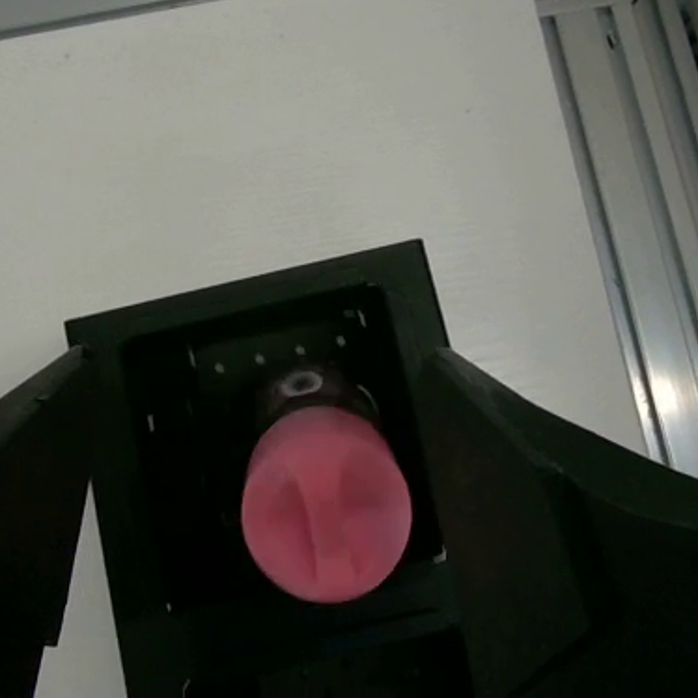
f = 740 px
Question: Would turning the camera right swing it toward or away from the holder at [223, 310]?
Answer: Away from

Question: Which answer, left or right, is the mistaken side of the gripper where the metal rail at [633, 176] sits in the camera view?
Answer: Left

